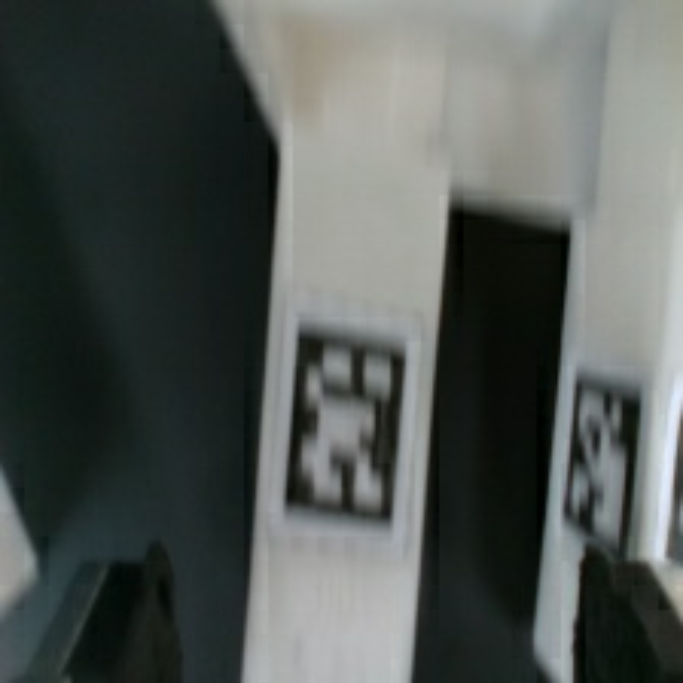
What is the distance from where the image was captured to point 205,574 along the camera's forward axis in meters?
0.117

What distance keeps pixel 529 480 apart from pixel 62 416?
0.113m

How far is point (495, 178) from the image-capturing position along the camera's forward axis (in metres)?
0.116

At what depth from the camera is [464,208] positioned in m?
0.116

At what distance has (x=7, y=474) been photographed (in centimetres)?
11.6

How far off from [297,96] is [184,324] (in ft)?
0.135

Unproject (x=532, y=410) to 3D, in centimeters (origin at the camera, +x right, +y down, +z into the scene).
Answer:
(4.5, 1.0, 11.7)

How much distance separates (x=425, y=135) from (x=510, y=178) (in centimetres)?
2.2

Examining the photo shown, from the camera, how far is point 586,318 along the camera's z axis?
0.113 m

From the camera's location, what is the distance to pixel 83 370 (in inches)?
4.57

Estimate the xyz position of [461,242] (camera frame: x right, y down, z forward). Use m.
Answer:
(0.028, -0.013, 0.117)

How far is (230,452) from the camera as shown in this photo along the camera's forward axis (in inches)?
4.58

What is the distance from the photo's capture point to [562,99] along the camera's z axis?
4.57 inches

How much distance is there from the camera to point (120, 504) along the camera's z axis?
0.382ft

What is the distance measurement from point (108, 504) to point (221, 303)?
3.8cm

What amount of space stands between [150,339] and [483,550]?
3.36 inches

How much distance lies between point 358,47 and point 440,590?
0.076 m

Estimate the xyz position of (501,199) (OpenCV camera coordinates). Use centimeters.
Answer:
(3.7, -1.9, 11.6)
